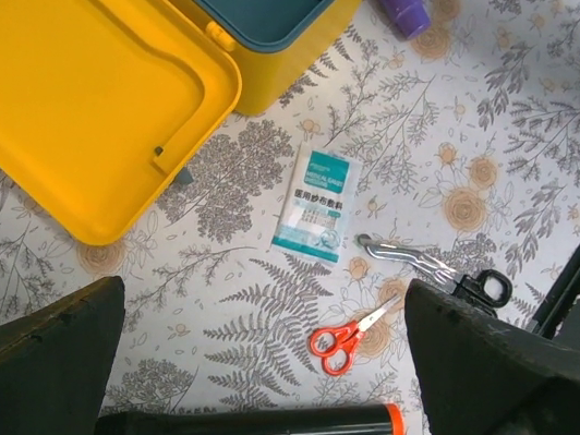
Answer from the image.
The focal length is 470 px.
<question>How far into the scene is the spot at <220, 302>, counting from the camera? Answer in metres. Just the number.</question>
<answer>0.393</answer>
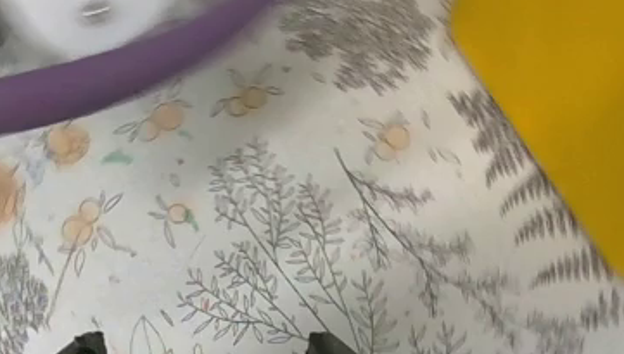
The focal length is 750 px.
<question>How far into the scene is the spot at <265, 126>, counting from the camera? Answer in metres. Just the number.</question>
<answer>0.315</answer>
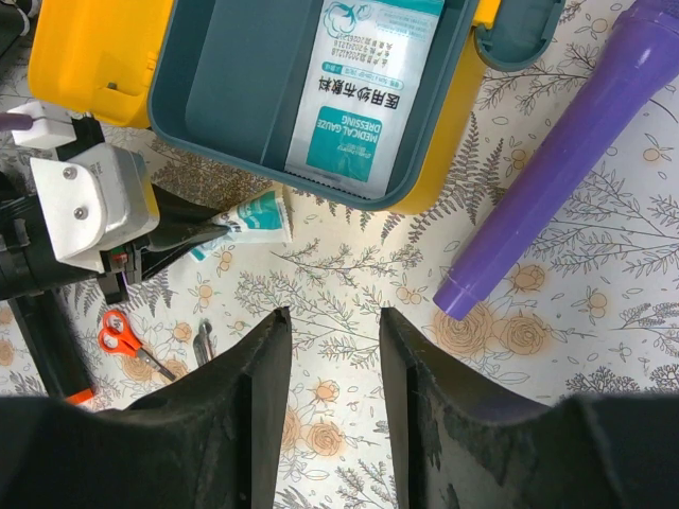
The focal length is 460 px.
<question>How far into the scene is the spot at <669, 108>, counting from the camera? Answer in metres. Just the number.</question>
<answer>0.285</answer>
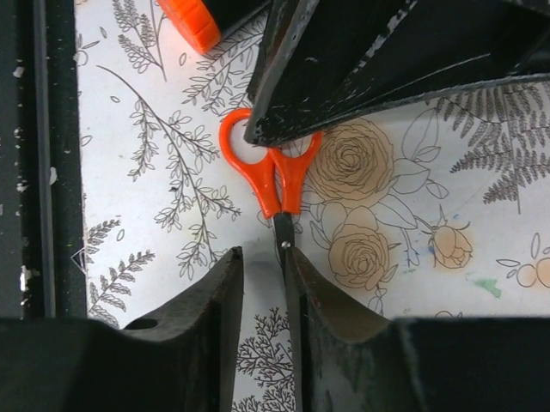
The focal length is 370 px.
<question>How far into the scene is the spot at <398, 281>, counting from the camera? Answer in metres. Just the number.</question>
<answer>0.158</answer>
